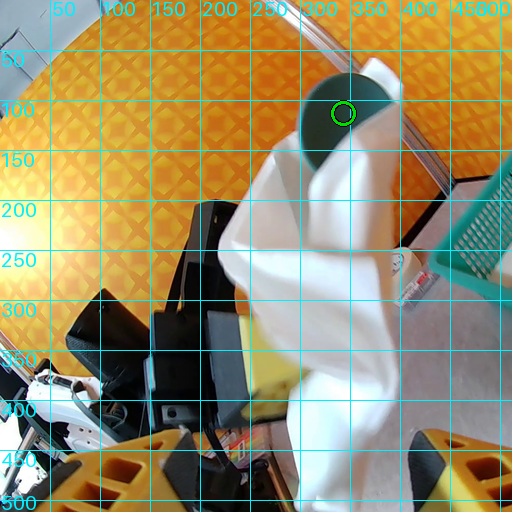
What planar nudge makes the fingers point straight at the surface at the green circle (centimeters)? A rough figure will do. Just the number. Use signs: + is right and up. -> [2, 8]
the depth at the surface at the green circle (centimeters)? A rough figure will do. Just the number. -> 13
